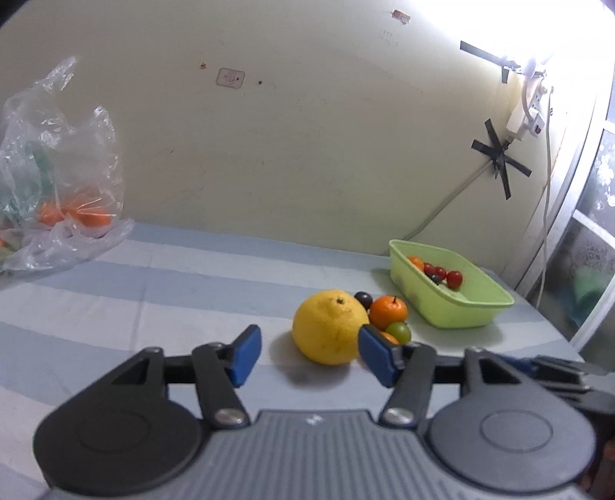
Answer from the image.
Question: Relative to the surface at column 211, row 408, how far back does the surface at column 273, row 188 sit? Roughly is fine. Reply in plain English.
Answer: The extra depth of the surface at column 273, row 188 over the surface at column 211, row 408 is 0.32m.

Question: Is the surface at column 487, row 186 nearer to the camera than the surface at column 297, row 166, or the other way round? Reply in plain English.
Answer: Looking at the surface at column 297, row 166 and the surface at column 487, row 186, the camera sits closer to the surface at column 297, row 166.

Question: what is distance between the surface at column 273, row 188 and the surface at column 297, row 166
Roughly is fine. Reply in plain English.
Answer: distance from the surface at column 273, row 188 to the surface at column 297, row 166 is roughly 0.04m

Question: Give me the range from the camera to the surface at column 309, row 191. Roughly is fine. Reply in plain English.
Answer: The surface at column 309, row 191 sits 0.41m from the camera.

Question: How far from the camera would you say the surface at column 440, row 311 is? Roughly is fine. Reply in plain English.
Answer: From the viewpoint of this photo, the surface at column 440, row 311 is 0.31m away.

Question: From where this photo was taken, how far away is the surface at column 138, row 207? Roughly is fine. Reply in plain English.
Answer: The surface at column 138, row 207 has a depth from the camera of 0.34m.

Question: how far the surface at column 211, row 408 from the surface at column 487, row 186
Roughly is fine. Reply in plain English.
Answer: As the crow flies, the surface at column 211, row 408 to the surface at column 487, row 186 is 0.60m.

